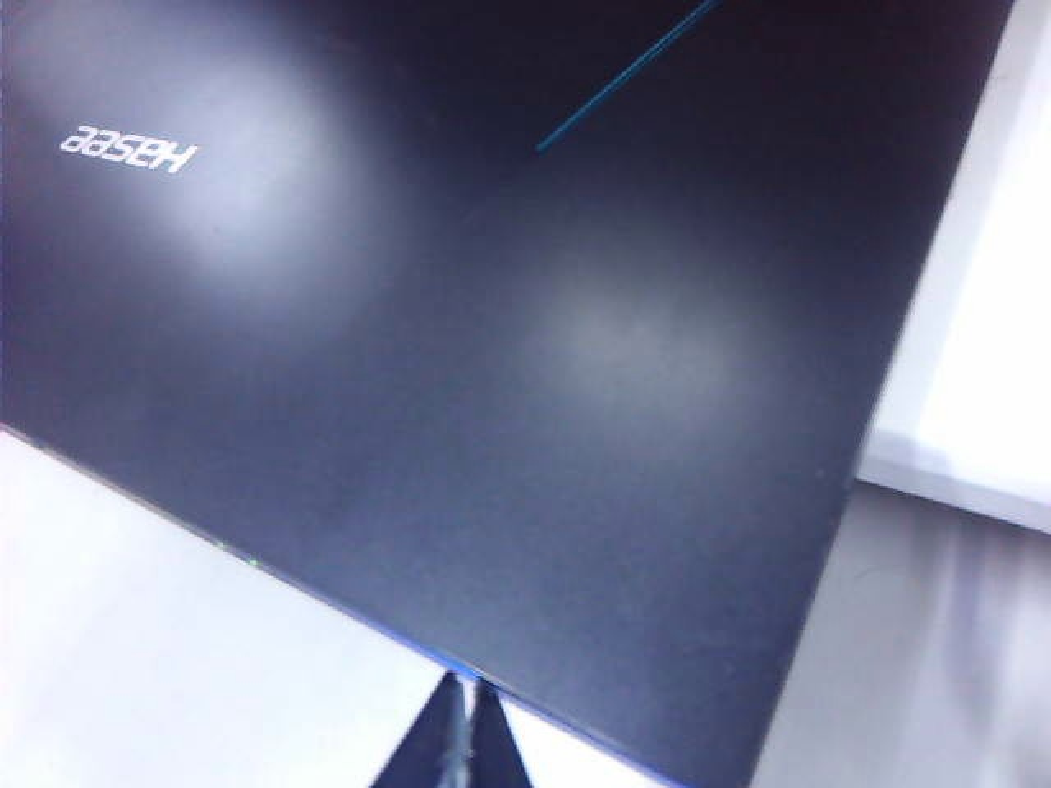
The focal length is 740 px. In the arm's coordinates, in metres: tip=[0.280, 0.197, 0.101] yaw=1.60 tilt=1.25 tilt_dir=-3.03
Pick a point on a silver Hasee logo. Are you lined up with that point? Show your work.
Silver Hasee logo: pixel (100, 143)
Spot straight below the gripper: (465, 682)
Error right in the picture ≈ -0.104 m
Error up in the picture ≈ 0.136 m
Picture right, in the arm's axes = (cos(yaw), sin(yaw)) = (cos(1.60), sin(1.60)) = (-0.029, 1.000)
Picture up, in the arm's axes = (-sin(yaw), cos(yaw)) = (-1.000, -0.029)
Move = error right × picture right + error up × picture up = -0.104 × (-0.029, 1.000) + 0.136 × (-1.000, -0.029) = (-0.133, -0.108) m
Target = tip + move = (0.280, 0.197) + (-0.133, -0.108) = (0.147, 0.089) m
Length of the move = √((-0.133)² + (-0.108)²) = 0.171 m
Lined up (within 0.02 m)? 0.171 ≥ 0.02, so no
